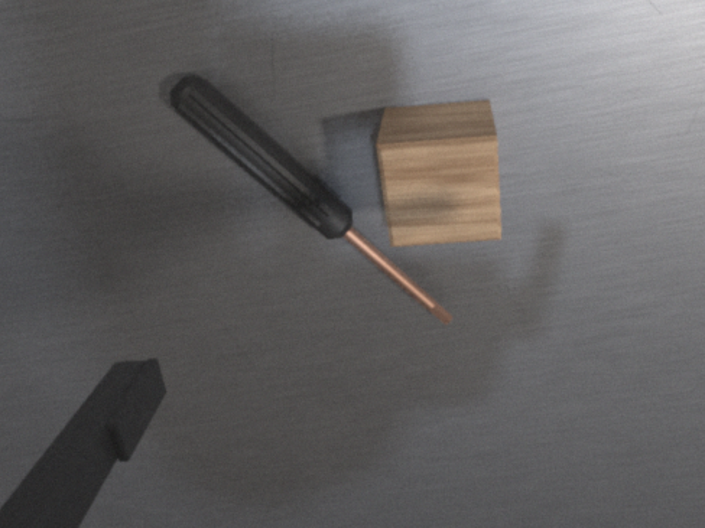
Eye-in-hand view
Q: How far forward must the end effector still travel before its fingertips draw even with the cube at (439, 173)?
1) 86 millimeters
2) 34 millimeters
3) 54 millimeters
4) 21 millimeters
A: 1) 86 millimeters
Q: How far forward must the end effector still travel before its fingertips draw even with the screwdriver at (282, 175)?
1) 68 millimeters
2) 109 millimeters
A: 2) 109 millimeters
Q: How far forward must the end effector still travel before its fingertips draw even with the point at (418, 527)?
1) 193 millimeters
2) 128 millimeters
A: 2) 128 millimeters
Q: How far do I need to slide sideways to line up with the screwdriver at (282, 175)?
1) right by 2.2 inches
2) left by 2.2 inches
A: 2) left by 2.2 inches
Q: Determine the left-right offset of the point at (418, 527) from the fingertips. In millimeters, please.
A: left by 12 millimeters
